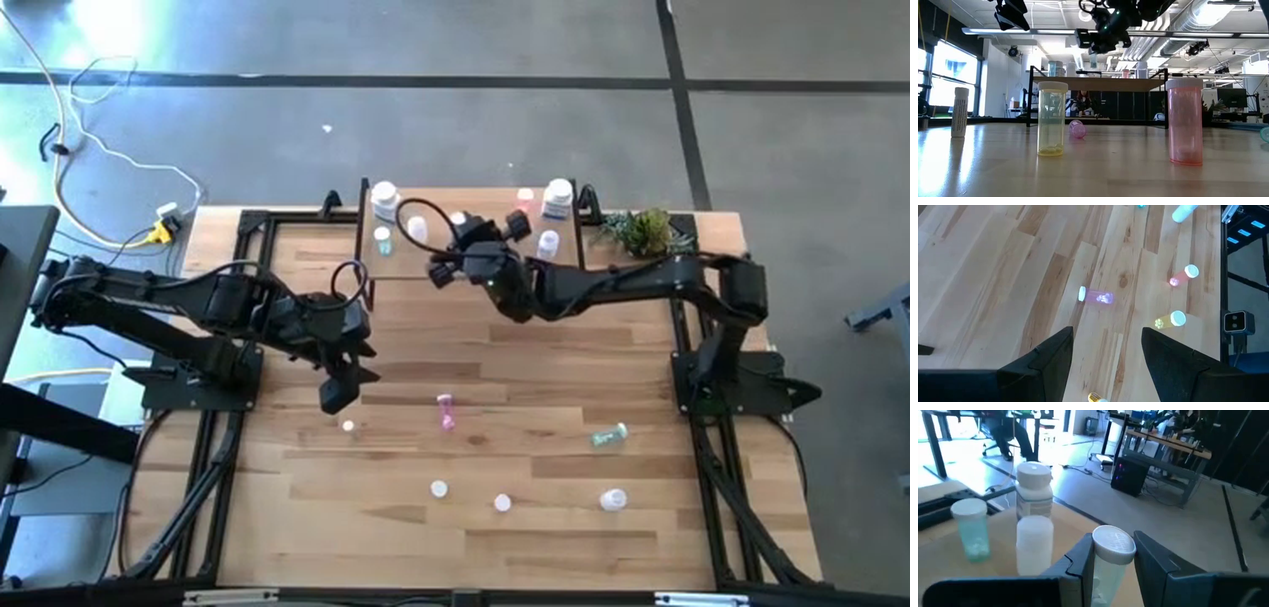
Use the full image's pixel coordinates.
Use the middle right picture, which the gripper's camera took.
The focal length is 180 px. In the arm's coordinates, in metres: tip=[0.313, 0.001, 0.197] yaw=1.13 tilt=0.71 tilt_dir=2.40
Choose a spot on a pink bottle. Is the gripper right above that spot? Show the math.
Pink bottle: pixel (1096, 296)
Spot straight below the gripper: (1070, 354)
Gap right in the image ≈ 0.045 m
Gap up in the image ≈ 0.110 m
Image right, in the arm's axes = (cos(yaw), sin(yaw)) = (cos(1.13), sin(1.13)) = (0.427, 0.904)
Image up, in the arm's axes = (-sin(yaw), cos(yaw)) = (-0.904, 0.427)
Move = gap right * image right + gap up * image up = 0.045 * (0.427, 0.904) + 0.110 * (-0.904, 0.427) = (-0.080, 0.088) m
New position = tip + move = (0.313, 0.001) + (-0.080, 0.088) = (0.233, 0.089) m
Distance to move = sqrt((-0.080)^2 + 0.088^2) = 0.119 m
Lined up (within 0.02 m)? 0.119 >= 0.02, so no
